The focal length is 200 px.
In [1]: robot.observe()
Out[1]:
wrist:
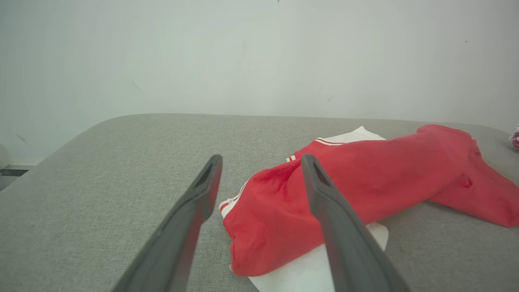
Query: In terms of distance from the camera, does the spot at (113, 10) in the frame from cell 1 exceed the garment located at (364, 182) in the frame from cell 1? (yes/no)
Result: Yes
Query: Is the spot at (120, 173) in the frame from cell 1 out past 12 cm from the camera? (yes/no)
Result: Yes
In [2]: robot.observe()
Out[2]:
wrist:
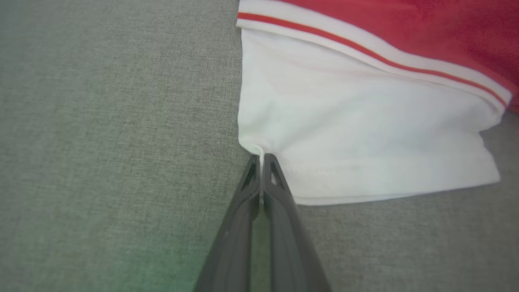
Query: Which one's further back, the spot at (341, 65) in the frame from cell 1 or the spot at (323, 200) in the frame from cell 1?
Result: spot at (341, 65) in the frame from cell 1
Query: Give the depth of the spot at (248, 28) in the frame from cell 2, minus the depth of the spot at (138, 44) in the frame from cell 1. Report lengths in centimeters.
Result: -38.9
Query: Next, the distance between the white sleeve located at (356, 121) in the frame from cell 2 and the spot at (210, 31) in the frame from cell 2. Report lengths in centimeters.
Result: 11.1
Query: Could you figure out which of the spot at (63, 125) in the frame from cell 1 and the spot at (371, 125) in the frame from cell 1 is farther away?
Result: spot at (63, 125) in the frame from cell 1
